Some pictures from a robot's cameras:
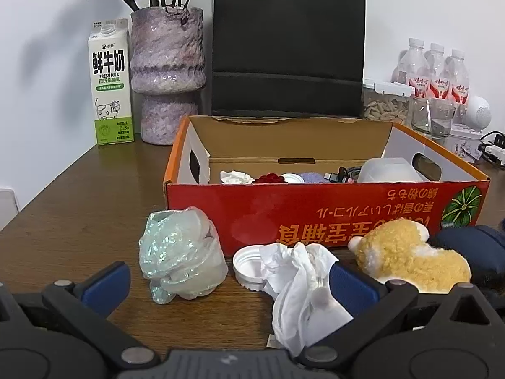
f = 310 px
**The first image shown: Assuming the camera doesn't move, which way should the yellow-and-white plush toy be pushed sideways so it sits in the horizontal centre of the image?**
left

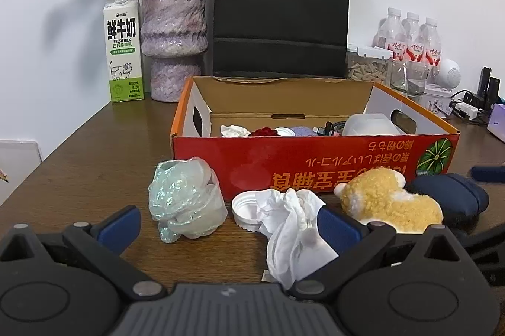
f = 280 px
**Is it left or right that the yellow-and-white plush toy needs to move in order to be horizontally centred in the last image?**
left

